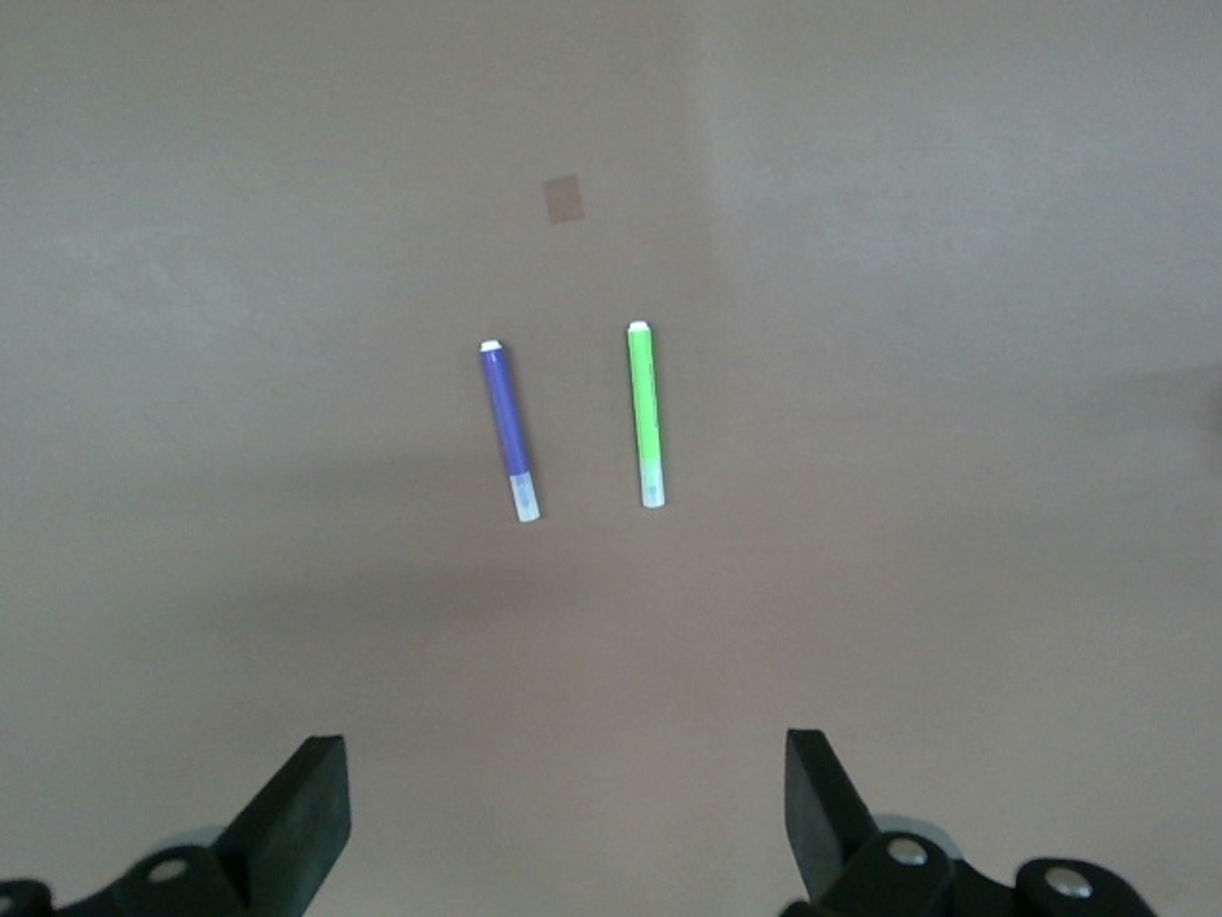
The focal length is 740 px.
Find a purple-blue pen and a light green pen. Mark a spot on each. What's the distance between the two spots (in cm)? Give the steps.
Purple-blue pen: pixel (493, 358), depth ≈ 52.4 cm
Light green pen: pixel (638, 333), depth ≈ 51.5 cm
Offset in the image plane ≈ 10.4 cm
Depth offset = 52.4 − 51.5 = 0.9 cm
Straight-line distance = √(offset in the image plane² + depth offset²) = √(10.4² + 0.9²) = 10.4 cm
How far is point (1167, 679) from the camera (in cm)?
55.4
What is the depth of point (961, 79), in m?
0.482
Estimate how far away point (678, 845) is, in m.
0.601
